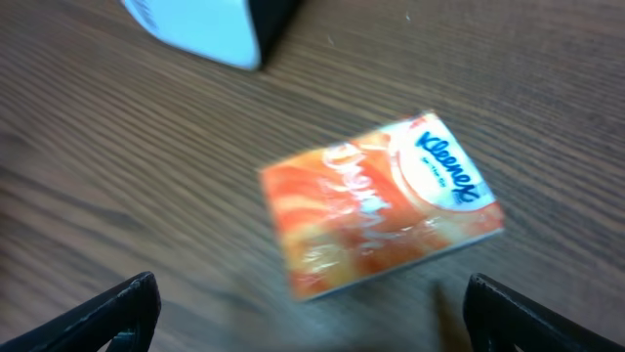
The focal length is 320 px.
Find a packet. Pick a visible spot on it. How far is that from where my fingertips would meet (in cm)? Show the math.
Where the fingertips would meet: pixel (309, 291), depth ≈ 9.5 cm
Packet: pixel (381, 199), depth ≈ 10.8 cm
Ahead = object depth - fingertip depth = 10.8 - 9.5 = 1.3 cm
Right of the fingertips ≈ 2.4 cm
Down from the fingertips ≈ -2.6 cm
Straight-line distance = √(ahead² + right² + down²) = √(1.3² + 2.4² + (-2.6)²) = 3.8 cm
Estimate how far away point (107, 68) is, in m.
0.20
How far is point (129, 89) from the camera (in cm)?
18.7
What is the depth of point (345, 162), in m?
0.12
